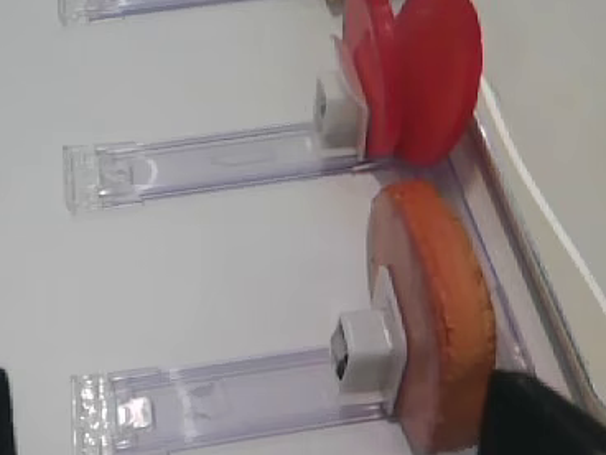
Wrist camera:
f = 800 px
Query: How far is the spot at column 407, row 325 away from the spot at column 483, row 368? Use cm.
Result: 3.8
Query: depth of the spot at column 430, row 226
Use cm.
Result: 27.1
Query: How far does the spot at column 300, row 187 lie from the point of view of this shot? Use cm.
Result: 39.5
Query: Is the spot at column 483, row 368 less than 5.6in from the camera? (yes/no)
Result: no
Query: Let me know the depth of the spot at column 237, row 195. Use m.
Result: 0.391
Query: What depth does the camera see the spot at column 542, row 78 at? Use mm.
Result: 437
